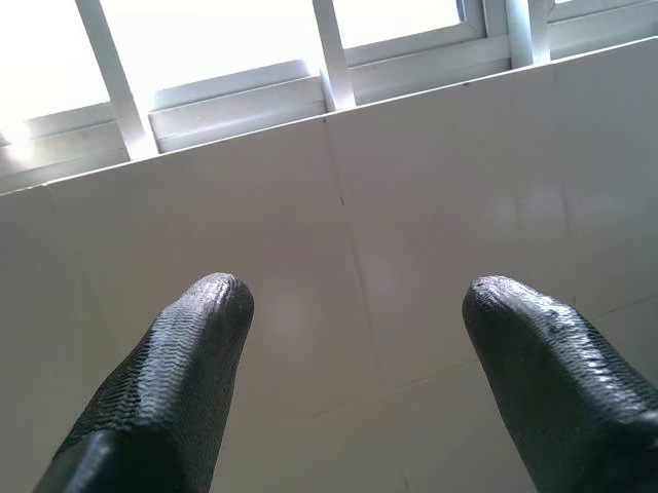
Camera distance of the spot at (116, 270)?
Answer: 0.289 m
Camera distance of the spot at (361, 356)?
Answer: 0.348 m
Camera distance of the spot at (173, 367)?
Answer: 0.064 m
